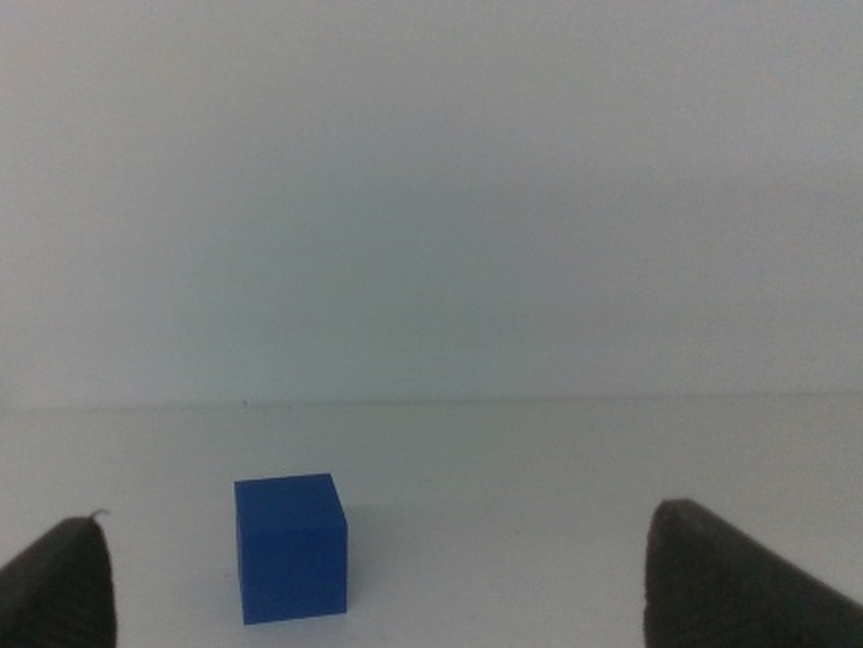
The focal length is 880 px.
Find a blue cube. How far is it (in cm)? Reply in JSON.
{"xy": [287, 509], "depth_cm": 42.0}
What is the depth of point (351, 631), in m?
0.42
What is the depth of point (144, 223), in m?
0.60
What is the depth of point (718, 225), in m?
0.62
